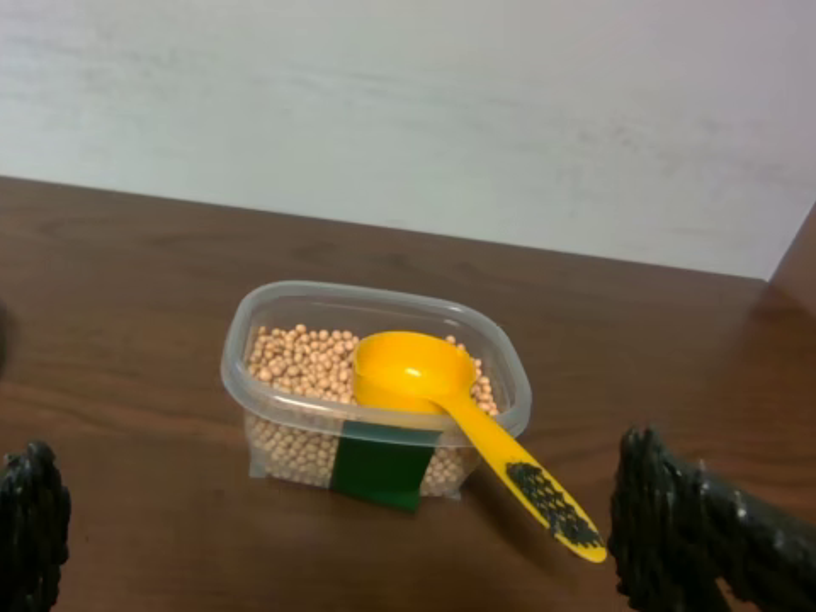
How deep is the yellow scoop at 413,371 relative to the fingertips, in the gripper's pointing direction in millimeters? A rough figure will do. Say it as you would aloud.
One hundred seventy-seven millimetres
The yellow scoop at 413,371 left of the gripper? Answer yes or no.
No
